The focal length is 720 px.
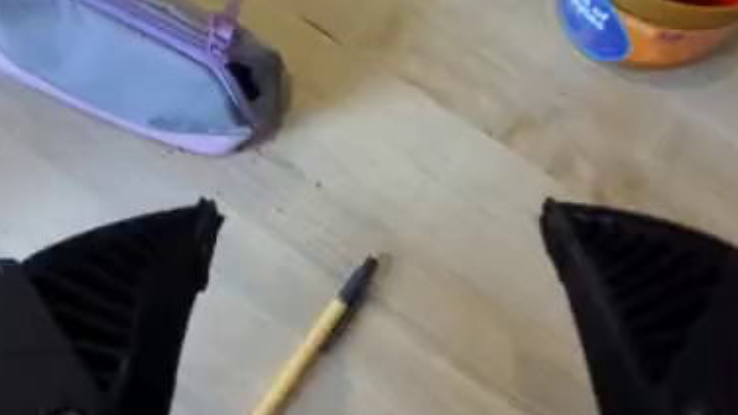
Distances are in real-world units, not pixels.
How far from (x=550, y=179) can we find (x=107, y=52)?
285 millimetres

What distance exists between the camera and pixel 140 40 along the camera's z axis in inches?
15.65

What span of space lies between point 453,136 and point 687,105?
16.5cm

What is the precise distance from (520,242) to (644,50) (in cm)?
14.6

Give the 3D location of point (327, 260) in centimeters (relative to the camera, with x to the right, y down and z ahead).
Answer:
(-2.6, 3.3, 44.9)

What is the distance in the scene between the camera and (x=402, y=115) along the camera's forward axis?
1.579ft

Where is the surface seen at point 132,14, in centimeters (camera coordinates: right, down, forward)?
(-13.1, -10.7, 39.6)

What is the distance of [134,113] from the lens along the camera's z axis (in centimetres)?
43.5

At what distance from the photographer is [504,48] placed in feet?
1.642

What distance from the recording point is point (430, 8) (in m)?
0.509

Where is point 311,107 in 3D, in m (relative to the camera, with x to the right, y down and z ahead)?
(-0.038, -0.068, 0.482)

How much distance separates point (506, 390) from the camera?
0.427m

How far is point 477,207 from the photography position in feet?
1.518

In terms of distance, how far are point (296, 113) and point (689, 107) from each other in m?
0.270

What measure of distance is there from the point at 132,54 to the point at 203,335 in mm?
169

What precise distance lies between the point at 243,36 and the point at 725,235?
32.7 centimetres

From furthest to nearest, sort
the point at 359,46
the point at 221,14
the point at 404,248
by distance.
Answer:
the point at 359,46 > the point at 404,248 > the point at 221,14

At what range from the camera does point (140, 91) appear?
1.376 ft

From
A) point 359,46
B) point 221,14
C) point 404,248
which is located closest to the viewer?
point 221,14

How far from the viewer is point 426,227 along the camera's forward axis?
45.7cm

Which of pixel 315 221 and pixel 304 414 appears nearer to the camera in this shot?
pixel 304 414

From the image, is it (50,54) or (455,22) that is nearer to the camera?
(50,54)
